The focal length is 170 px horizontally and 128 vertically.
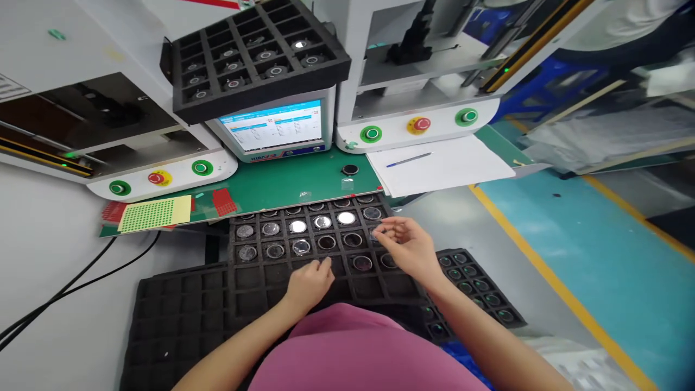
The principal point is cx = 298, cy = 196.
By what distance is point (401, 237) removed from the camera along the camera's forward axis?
0.298 m

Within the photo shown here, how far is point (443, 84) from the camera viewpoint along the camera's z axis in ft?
1.520

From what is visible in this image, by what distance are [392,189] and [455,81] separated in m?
0.415

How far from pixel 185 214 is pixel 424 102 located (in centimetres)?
76.9

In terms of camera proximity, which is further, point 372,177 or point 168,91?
point 372,177

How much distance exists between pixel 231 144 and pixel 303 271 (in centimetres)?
42.8

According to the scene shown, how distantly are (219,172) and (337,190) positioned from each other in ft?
1.121

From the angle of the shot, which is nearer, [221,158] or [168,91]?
[168,91]

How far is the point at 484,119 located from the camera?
45.6 cm

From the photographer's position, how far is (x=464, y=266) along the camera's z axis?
795mm

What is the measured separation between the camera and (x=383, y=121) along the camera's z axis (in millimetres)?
455

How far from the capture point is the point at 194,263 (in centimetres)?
86.1

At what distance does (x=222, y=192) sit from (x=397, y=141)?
0.533m

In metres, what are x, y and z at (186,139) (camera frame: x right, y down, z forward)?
(-0.330, -0.221, 0.509)

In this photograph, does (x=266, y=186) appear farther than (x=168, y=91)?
Yes

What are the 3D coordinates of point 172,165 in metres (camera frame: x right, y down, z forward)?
(-0.357, -0.115, 0.491)

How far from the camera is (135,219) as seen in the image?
0.516m

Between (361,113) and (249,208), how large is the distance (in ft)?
1.487

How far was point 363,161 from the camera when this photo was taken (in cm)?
50.0

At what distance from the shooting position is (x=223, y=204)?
49.8cm

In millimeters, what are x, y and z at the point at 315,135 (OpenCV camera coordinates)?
(44, -212, 456)
